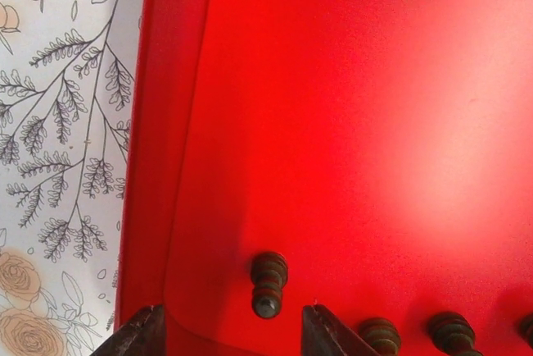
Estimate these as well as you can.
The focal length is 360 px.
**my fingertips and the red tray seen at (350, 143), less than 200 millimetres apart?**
Yes.

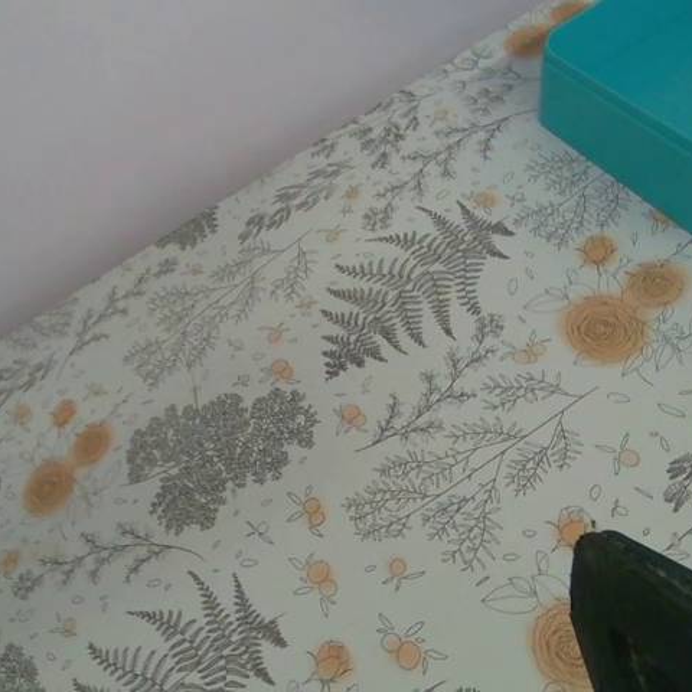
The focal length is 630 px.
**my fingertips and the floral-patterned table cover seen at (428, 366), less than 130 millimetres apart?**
No.

